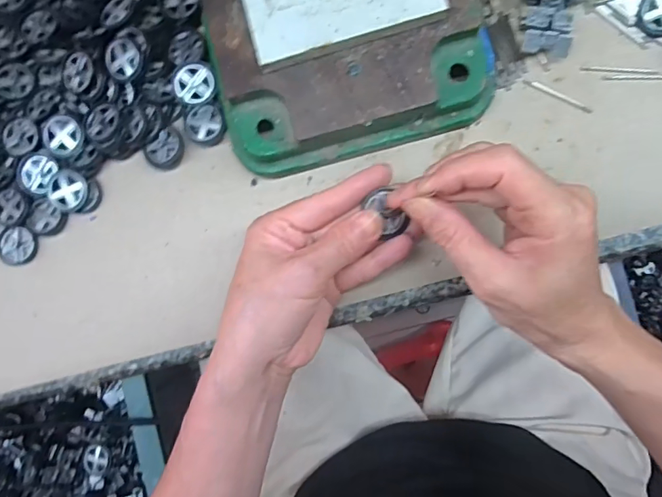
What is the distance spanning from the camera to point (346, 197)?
0.27 meters

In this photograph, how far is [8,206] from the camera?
321 millimetres

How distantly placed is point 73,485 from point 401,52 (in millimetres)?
441

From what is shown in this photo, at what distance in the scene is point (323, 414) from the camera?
1.501ft

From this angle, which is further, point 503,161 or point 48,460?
point 48,460

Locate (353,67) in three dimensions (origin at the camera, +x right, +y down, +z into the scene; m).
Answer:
(0.013, -0.104, 0.277)

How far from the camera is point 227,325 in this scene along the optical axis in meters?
0.26

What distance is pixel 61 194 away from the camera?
0.32 metres

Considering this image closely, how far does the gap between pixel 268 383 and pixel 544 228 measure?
159mm

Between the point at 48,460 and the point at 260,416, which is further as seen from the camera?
the point at 48,460

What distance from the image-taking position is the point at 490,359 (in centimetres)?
51.4

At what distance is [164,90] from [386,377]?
36.3 cm

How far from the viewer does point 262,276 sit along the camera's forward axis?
251 millimetres

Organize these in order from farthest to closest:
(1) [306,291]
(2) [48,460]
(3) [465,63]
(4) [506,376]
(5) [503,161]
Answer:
(4) [506,376], (2) [48,460], (3) [465,63], (1) [306,291], (5) [503,161]

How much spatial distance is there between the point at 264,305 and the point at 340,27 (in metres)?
0.16

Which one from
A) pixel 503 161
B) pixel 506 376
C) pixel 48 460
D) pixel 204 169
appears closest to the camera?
pixel 503 161

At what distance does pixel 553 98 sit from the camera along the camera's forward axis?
1.013ft

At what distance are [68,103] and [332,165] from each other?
0.574 feet

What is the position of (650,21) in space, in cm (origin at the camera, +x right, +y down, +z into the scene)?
(19.2, -13.7, 29.8)

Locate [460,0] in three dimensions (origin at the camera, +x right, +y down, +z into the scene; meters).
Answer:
(0.073, -0.139, 0.275)

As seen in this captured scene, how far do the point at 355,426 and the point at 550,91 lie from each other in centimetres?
33.4

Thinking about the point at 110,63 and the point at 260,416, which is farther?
the point at 110,63

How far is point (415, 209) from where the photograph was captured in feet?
0.78
